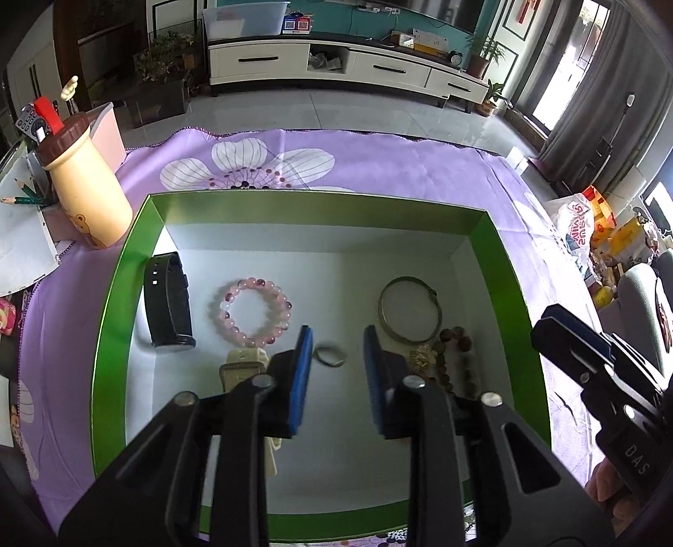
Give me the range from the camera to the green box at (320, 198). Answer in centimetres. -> 17.3 cm
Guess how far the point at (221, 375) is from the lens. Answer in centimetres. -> 11.6 cm
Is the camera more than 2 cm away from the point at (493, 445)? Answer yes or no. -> yes
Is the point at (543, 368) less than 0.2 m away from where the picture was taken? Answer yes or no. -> yes
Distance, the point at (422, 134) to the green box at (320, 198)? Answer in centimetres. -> 144.6 cm
